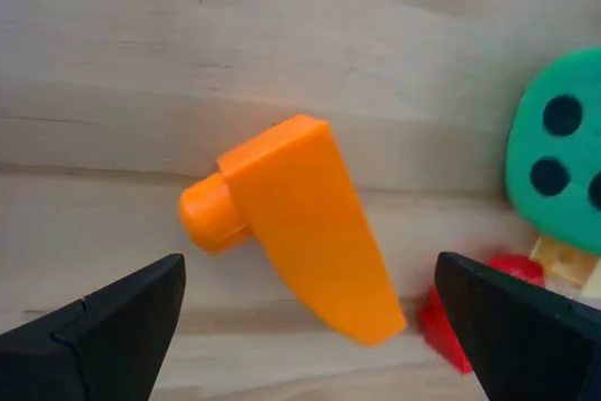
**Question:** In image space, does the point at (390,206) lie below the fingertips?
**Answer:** no

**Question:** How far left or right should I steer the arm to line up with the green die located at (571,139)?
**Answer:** 105 millimeters right

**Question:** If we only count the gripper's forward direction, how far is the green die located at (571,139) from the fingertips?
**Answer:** 46 millimeters

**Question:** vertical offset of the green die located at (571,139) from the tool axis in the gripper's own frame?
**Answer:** 31 millimeters up

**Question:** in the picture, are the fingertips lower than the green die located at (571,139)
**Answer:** yes

